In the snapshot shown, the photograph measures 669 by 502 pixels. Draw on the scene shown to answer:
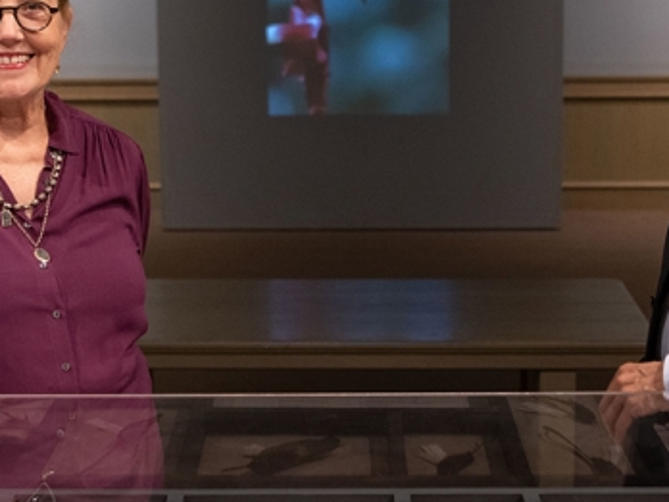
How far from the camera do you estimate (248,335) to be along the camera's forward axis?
16.5 feet

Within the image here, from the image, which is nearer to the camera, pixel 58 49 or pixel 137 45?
pixel 58 49

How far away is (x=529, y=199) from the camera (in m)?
9.98

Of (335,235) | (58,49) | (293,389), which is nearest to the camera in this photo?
(58,49)

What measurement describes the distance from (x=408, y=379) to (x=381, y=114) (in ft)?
14.1

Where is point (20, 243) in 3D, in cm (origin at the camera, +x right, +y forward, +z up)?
(-53, 247, 1)

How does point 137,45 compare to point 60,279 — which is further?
point 137,45

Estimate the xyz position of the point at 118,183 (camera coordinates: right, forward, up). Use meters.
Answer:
(-0.38, 2.60, 0.12)

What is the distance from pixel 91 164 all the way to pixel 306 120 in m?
7.43

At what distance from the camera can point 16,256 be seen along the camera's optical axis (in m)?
2.46

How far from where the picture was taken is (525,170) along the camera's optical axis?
32.7 ft

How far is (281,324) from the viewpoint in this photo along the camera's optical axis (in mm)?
5177

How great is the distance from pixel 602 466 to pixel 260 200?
8.16m

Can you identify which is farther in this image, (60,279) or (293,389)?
(293,389)

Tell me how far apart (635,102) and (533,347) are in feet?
19.1

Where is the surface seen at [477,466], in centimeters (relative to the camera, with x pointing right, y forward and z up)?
(19, 198, -29)

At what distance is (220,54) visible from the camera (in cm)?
987

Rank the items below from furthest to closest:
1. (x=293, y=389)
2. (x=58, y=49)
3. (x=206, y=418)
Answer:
1. (x=293, y=389)
2. (x=58, y=49)
3. (x=206, y=418)

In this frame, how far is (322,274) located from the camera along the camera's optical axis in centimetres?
869

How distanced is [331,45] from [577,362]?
5.36 meters

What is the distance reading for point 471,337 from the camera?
4942mm

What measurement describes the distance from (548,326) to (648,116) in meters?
5.64

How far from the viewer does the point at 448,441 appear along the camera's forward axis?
204cm
